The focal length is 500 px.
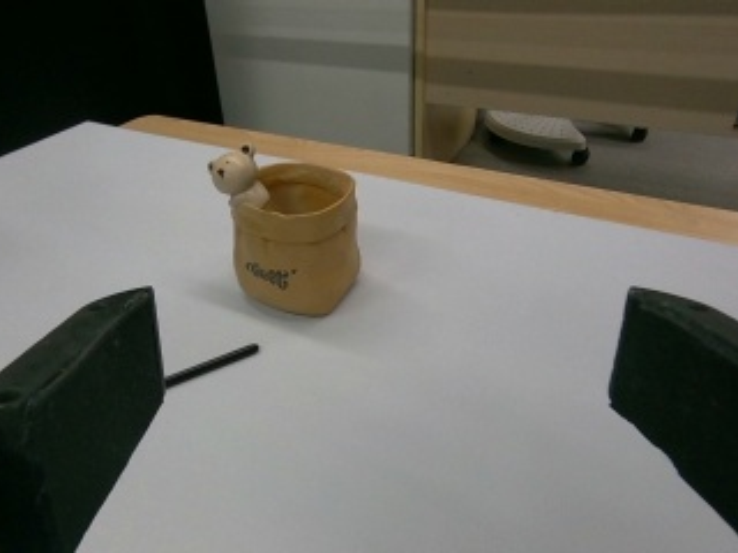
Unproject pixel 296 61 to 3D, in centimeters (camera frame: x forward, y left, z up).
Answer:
(156.2, 23.0, 67.8)

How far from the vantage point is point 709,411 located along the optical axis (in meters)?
0.07

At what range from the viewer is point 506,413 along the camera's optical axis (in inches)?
10.25

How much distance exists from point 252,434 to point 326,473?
0.04 metres

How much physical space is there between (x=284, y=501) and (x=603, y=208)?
37.3 cm

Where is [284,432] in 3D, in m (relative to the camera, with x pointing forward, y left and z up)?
(0.254, 0.043, -0.080)

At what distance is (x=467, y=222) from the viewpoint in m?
0.41

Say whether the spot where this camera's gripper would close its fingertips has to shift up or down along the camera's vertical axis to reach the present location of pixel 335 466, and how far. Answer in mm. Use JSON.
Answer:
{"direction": "down", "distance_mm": 84}

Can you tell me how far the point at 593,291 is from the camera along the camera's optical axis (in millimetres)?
338

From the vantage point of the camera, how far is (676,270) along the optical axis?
1.159 feet

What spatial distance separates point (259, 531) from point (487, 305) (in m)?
0.19

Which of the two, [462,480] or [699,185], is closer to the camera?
[462,480]

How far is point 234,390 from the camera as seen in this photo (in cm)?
27.6

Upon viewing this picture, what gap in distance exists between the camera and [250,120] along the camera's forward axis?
1.74 metres

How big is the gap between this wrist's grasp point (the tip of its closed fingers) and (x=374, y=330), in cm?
20.2

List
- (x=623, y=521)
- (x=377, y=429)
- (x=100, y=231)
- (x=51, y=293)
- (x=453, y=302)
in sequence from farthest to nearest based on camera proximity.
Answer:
(x=100, y=231) → (x=51, y=293) → (x=453, y=302) → (x=377, y=429) → (x=623, y=521)

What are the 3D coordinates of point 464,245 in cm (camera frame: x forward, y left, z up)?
(38.5, -7.2, 2.4)

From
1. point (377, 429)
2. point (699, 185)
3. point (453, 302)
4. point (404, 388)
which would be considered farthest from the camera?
point (699, 185)

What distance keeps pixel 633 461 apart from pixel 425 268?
0.18 m

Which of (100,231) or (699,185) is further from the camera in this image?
(699,185)

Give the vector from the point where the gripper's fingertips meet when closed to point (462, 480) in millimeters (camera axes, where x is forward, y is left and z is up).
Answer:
(118, -40, -87)

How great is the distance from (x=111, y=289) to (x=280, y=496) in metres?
0.22

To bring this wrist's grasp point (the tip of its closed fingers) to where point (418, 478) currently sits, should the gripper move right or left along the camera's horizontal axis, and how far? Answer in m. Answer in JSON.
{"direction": "right", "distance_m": 0.020}

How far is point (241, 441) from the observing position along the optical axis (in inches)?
9.82

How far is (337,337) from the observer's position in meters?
0.31

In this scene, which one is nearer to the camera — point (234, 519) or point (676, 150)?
point (234, 519)
